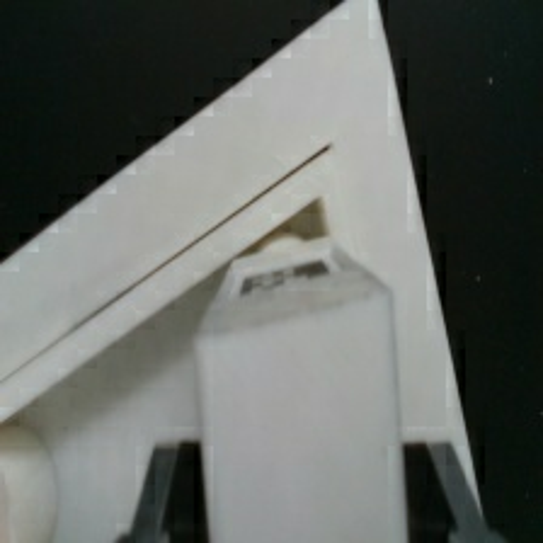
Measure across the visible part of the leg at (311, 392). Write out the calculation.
Real size ≈ 3.0 cm
Opposite edges: (202, 399), (393, 388)
Apparent size = √((393 - 202)² + (399 - 388)²) = 191 px
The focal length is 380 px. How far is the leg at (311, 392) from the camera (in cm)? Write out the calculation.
Depth = focal length × real size / apparent size = 380 × 3.0 / 191 = 6.0 cm
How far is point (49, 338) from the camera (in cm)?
12.8
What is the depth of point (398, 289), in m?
0.12
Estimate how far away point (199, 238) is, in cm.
12.4
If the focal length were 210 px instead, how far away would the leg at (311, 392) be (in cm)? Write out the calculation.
Depth = focal length × real size / apparent size = 210 × 3.0 / 191 = 3.3 cm
